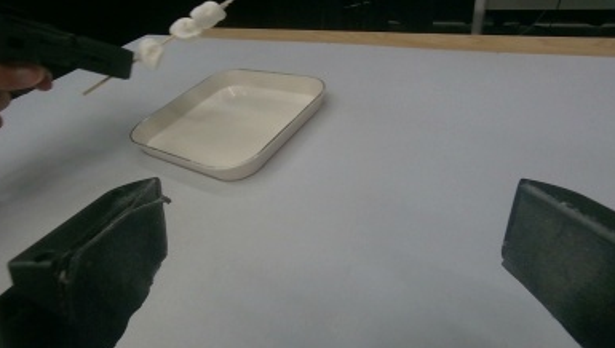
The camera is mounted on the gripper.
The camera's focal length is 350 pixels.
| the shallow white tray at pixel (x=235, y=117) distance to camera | 345 millimetres. |
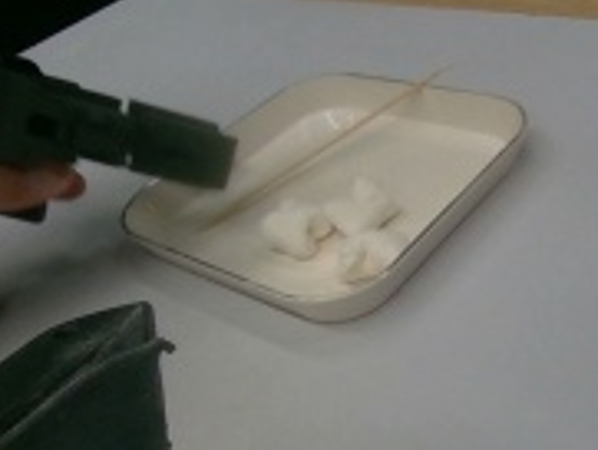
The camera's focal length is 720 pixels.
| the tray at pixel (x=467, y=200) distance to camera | 284 millimetres. |
